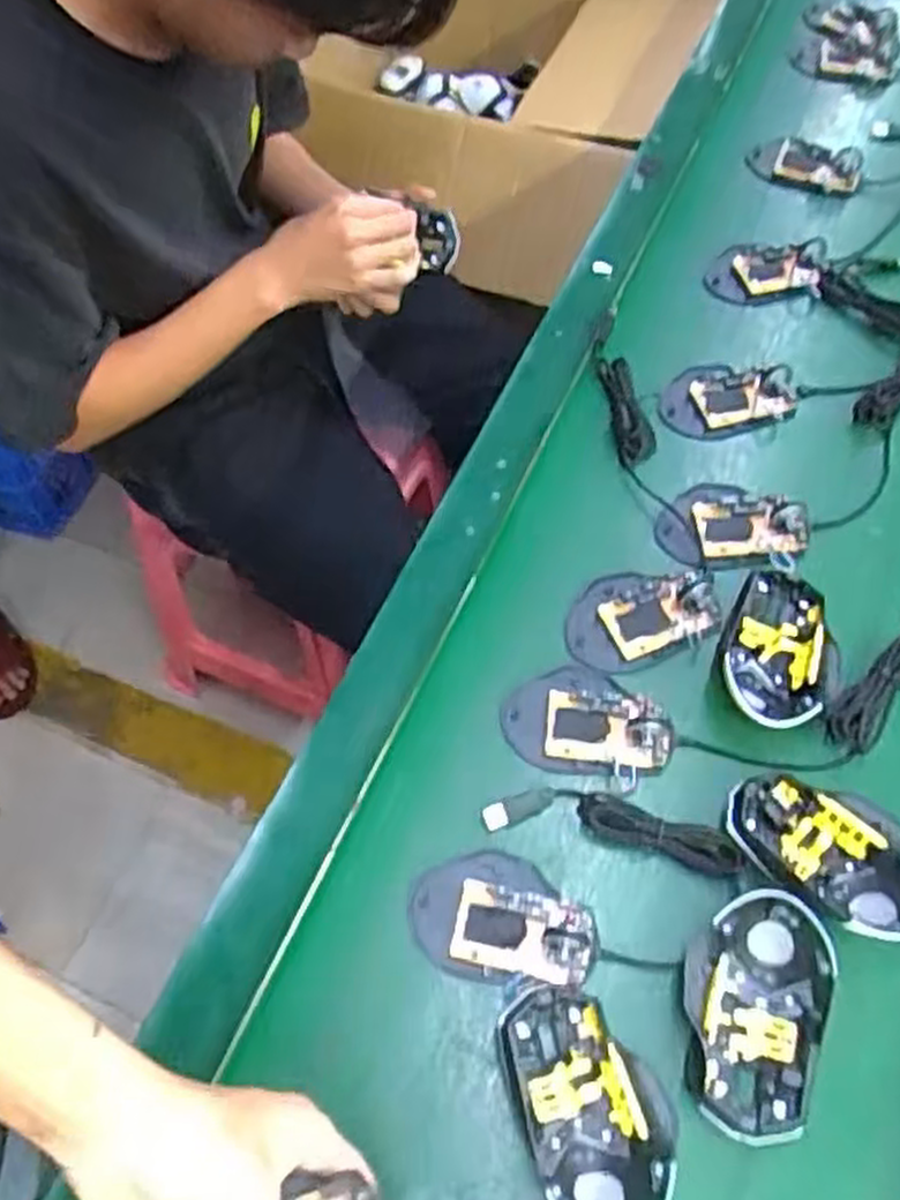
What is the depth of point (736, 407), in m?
0.727
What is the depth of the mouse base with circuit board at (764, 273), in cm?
81.4
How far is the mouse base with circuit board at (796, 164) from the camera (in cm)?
89.6
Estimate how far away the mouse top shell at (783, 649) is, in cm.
61.7
